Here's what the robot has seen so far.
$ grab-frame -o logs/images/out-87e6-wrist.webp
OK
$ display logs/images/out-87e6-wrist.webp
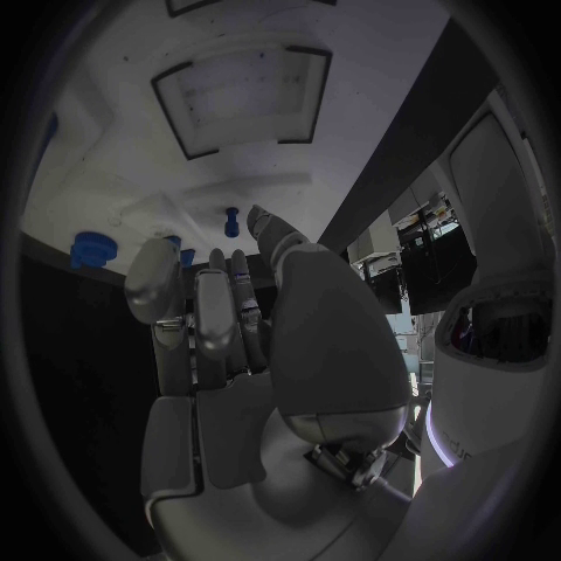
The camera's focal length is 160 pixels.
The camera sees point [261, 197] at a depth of 13 centimetres.
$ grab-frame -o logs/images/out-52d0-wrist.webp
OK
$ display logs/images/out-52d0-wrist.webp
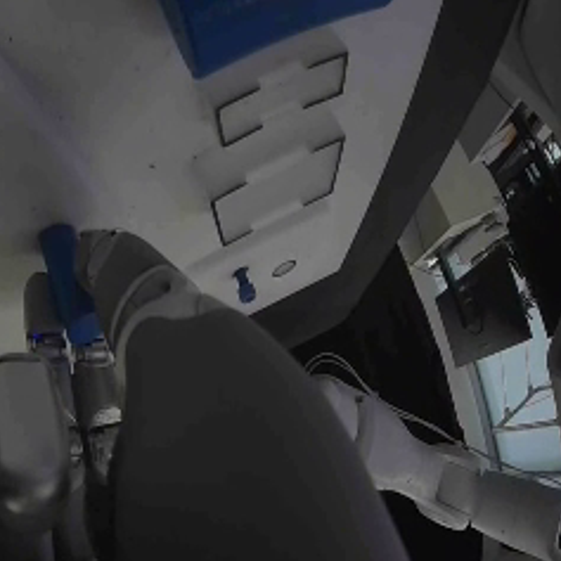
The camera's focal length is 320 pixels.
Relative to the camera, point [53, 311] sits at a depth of 10 centimetres.
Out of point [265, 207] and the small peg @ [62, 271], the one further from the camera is point [265, 207].
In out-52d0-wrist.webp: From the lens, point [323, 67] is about 12 centimetres away.
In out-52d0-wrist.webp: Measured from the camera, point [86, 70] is 8 centimetres away.
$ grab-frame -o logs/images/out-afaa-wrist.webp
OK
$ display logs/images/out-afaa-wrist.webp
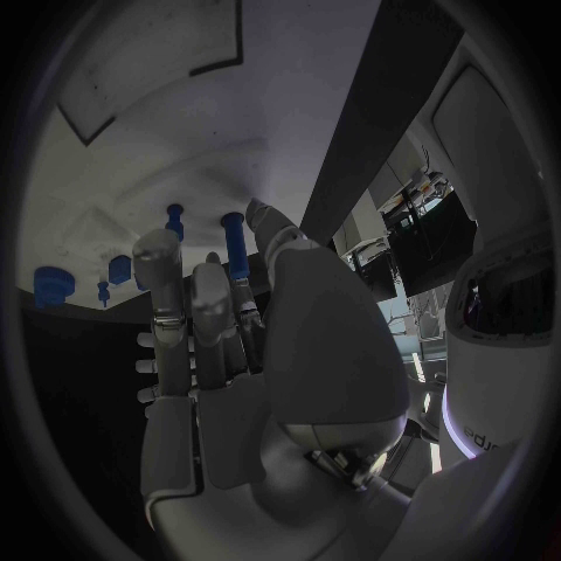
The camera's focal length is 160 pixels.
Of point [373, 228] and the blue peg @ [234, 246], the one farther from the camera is point [373, 228].
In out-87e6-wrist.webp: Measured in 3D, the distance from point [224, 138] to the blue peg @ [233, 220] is 7 centimetres.
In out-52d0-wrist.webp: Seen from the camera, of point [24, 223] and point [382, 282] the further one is point [382, 282].
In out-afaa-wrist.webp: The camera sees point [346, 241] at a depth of 134 centimetres.
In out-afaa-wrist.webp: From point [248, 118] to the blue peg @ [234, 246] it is 7 centimetres.
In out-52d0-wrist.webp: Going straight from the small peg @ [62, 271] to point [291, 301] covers 33 centimetres.
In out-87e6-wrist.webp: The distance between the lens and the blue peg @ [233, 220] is 13 centimetres.
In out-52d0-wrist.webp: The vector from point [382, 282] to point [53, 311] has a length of 144 centimetres.
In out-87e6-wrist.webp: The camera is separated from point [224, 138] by 6 centimetres.
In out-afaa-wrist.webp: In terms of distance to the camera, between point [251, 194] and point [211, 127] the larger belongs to point [251, 194].
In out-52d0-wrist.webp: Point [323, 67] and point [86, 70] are 9 centimetres apart.
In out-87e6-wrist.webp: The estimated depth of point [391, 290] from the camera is 126 centimetres.
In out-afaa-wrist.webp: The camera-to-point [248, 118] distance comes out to 7 centimetres.
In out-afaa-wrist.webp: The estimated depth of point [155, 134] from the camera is 5 centimetres.
